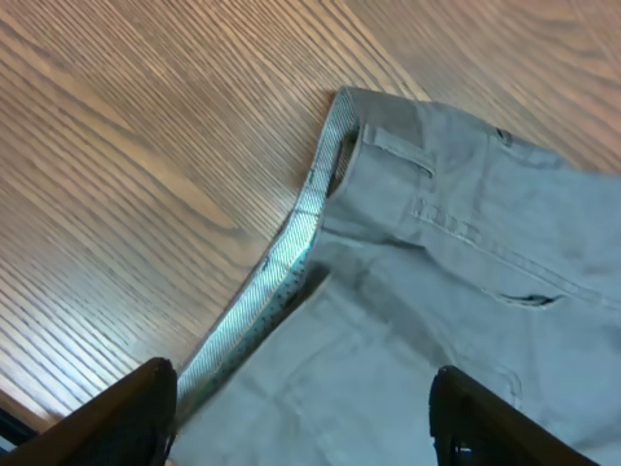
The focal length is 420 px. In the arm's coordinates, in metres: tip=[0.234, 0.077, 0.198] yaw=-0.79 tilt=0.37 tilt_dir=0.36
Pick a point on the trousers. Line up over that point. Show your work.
Trousers: at (507, 266)
Spot straight below the gripper: (259, 247)
Offset right in the image ≈ 0.183 m
Offset up in the image ≈ -0.014 m
Image right, in the arm's axes = (cos(yaw), sin(yaw)) = (cos(-0.79), sin(-0.79)) = (0.704, -0.710)
Image up, in the arm's axes = (-sin(yaw), cos(yaw)) = (0.710, 0.704)
Move = offset right × image right + offset up × image up = 0.183 × (0.704, -0.710) + (-0.014) × (0.710, 0.704) = (0.119, -0.140) m
Goal = tip + move = (0.234, 0.077) + (0.119, -0.140) = (0.353, -0.063) m
Distance to move = √(0.119² + (-0.140)²) = 0.184 m
Lined up to begin with (within 0.02 m)? 0.184 ≥ 0.02, so no
